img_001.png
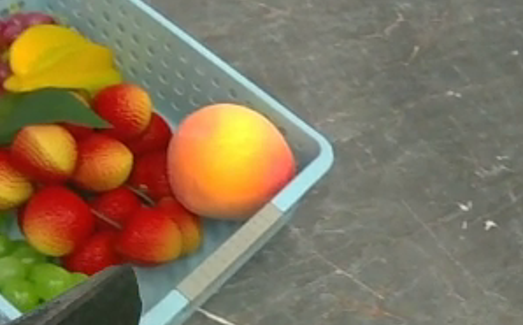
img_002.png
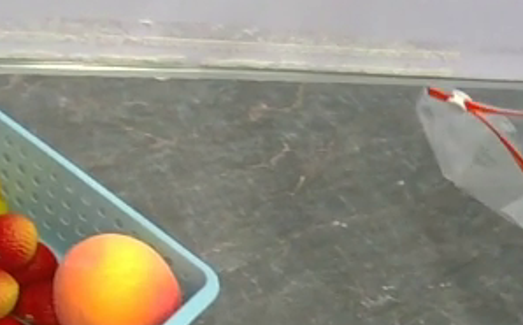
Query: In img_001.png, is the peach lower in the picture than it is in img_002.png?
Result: no
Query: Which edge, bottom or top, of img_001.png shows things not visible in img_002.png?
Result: bottom
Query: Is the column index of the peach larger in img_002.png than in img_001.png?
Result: no
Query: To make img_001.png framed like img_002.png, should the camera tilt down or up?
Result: up
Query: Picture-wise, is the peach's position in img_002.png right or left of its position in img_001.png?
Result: left
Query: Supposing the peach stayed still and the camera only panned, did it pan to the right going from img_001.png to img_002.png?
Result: yes
